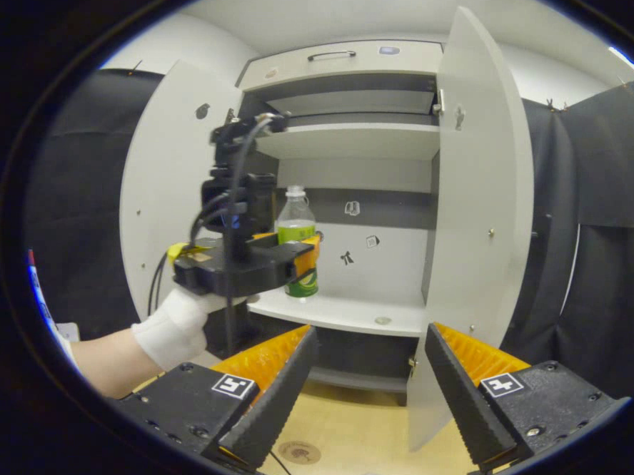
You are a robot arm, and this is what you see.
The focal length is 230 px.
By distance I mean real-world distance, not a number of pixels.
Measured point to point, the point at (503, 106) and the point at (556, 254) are 1025 mm apart.
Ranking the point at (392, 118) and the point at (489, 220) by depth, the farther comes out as the point at (392, 118).
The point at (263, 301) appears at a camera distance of 543 mm.
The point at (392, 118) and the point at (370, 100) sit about 110 mm from each other.
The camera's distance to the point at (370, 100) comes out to 515 mm.
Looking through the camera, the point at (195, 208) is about 415 mm away.
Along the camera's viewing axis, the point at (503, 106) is 97 mm out.
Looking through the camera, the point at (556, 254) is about 569 mm away.
